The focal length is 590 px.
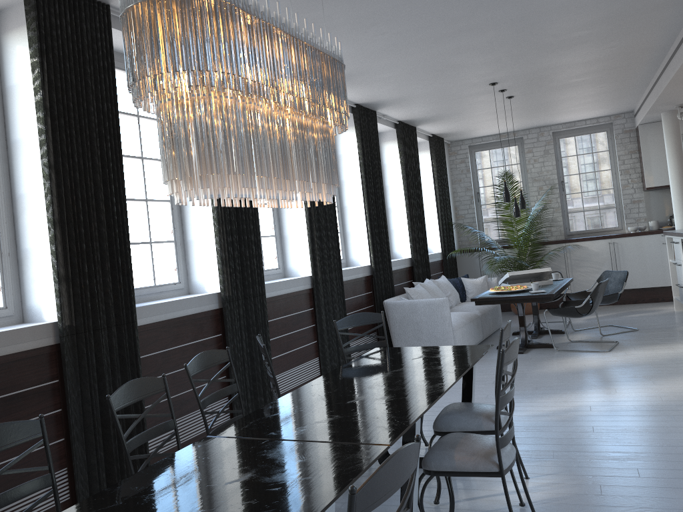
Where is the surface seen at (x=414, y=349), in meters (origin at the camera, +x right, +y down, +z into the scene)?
(0.52, 0.83, 4.21)

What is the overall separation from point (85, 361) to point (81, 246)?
2.30 feet

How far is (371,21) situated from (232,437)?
3.58 meters

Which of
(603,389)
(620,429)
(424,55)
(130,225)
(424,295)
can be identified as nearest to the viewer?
(620,429)

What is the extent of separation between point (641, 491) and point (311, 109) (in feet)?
8.71

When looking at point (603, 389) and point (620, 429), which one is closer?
point (620, 429)

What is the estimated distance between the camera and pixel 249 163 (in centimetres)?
212

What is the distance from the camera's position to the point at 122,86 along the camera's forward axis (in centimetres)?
470

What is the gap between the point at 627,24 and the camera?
5.67m

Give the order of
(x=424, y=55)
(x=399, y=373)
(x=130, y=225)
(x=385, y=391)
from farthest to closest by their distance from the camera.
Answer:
1. (x=424, y=55)
2. (x=130, y=225)
3. (x=399, y=373)
4. (x=385, y=391)

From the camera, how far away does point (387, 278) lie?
794 centimetres

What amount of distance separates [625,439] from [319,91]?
3.12m

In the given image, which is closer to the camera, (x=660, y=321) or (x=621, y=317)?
(x=660, y=321)

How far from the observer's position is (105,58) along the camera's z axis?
13.1ft

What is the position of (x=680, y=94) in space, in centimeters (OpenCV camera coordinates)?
(447, -182, 778)

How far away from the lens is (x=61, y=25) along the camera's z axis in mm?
3715

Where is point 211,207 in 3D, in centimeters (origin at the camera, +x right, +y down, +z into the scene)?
(-110, -21, 497)

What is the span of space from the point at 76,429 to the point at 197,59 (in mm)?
2575

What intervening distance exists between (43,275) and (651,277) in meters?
9.35

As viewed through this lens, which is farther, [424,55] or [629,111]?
[629,111]

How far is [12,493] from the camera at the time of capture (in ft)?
7.12

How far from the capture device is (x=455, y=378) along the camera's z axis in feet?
10.5

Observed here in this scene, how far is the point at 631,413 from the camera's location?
4.43 metres
